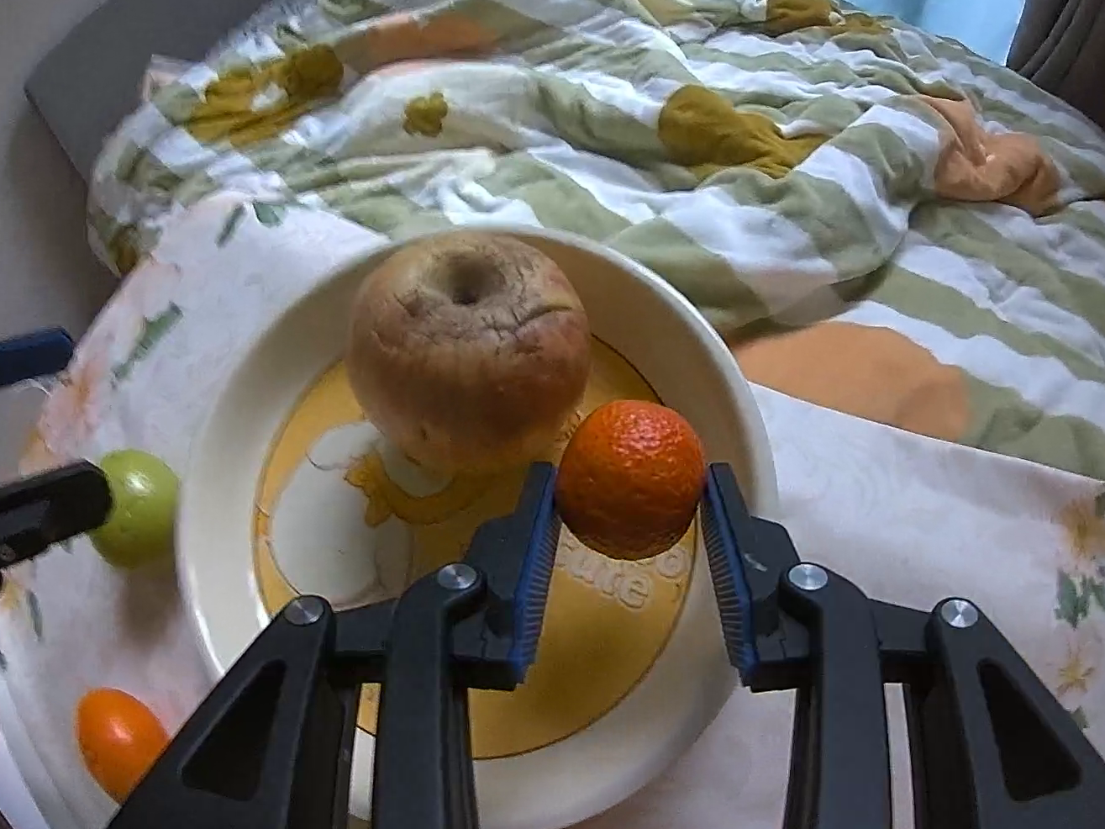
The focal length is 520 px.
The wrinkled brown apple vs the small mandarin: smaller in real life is the small mandarin.
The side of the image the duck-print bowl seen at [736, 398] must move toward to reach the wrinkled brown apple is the left.
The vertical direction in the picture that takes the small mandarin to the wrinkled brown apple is up.
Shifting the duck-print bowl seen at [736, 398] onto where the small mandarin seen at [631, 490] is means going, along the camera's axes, 3.0 centimeters to the left, 1.5 centimeters down and 4.0 centimeters back.
